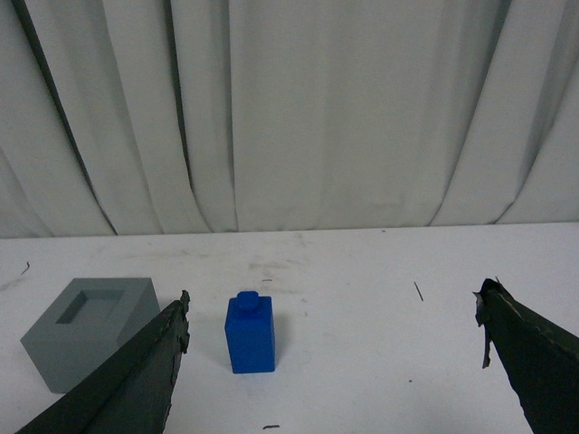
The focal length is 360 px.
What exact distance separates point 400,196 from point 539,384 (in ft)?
1.752

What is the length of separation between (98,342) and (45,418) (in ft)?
1.006

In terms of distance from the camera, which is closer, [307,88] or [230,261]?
[307,88]

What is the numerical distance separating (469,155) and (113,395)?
589mm

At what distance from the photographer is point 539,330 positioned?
0.078m

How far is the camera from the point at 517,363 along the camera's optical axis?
0.279ft

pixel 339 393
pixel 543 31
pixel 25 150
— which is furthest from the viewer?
pixel 25 150

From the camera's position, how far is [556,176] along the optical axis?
578 mm

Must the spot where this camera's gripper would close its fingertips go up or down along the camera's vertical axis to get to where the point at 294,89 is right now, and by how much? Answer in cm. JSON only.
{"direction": "up", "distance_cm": 19.9}

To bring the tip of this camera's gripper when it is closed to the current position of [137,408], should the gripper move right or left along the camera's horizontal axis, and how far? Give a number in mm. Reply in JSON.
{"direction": "left", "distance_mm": 40}

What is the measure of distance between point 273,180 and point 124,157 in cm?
22.6

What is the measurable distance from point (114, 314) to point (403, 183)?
447mm

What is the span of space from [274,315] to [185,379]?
131mm

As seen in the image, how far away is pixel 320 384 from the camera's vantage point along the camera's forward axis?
14.54 inches

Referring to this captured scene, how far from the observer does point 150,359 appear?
78mm

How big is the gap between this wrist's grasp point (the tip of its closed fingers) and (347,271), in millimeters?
443

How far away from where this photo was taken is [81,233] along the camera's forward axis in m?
0.633

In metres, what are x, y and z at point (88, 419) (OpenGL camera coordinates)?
(-0.035, -0.034, -0.061)

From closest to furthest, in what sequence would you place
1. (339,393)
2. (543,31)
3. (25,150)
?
(339,393), (543,31), (25,150)

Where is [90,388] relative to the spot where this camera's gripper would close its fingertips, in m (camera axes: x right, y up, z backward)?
(-0.046, -0.009, 0.033)

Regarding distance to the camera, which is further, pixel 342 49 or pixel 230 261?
pixel 230 261

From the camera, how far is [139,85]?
0.461 metres

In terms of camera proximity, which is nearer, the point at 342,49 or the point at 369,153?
the point at 342,49

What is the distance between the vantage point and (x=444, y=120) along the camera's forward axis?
52.4 cm

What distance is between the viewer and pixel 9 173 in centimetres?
55.2

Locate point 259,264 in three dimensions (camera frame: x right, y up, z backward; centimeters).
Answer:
(-4.7, -6.6, -55.5)

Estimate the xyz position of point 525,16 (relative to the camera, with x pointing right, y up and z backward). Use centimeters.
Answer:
(29.2, 25.4, -44.3)
